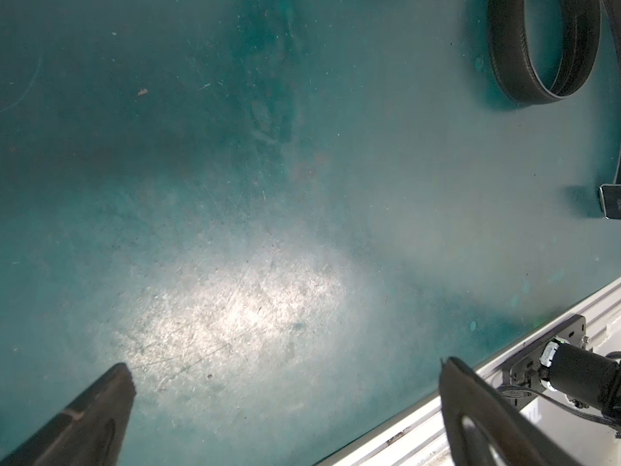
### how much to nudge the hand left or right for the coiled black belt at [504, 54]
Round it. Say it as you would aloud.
Twenty-five centimetres to the right

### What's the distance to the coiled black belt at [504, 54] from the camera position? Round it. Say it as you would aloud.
Thirty-one centimetres

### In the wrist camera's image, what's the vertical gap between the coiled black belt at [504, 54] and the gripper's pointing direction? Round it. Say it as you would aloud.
Ten centimetres up

